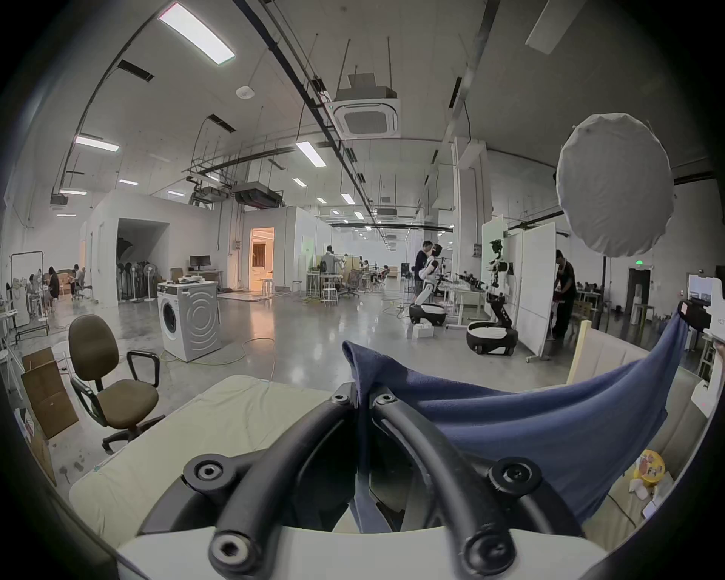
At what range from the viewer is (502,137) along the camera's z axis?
4303 millimetres

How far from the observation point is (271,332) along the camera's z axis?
3.226 m

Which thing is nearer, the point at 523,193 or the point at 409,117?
the point at 409,117

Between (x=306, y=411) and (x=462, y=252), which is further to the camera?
(x=462, y=252)

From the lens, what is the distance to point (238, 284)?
682.6cm

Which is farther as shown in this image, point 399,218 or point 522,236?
point 399,218

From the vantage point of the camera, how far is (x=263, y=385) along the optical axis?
3.148ft

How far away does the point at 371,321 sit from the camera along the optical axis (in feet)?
13.950

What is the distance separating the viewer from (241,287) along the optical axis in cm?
685.7

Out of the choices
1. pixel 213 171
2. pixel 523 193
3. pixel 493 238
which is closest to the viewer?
pixel 493 238

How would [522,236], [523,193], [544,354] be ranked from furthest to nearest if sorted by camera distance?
[523,193], [522,236], [544,354]

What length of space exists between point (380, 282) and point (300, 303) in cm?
279.8

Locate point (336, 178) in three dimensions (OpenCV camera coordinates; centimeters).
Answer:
(-96.4, -414.6, 719.6)

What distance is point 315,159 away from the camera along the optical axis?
4.105 metres

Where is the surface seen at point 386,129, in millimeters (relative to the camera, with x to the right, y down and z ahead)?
(376, -2533, 2742)

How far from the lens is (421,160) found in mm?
6556

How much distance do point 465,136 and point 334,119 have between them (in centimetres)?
454.7

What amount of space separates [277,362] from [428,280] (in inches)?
117.04

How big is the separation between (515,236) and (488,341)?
6.708 feet

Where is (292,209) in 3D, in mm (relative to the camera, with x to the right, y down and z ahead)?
(-2364, -2744, 6657)

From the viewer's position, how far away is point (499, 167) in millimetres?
5379

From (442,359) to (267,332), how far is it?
8.659ft

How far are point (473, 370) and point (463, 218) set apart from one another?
15.161 ft
